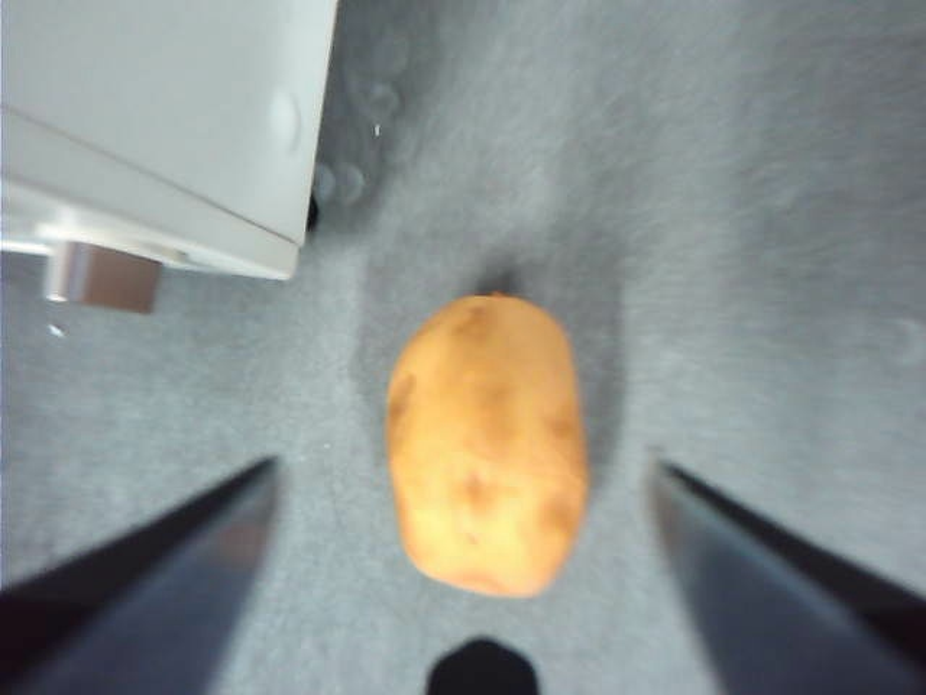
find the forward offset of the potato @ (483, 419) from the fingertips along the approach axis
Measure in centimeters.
5.1 centimeters.
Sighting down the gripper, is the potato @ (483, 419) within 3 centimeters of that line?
Yes.
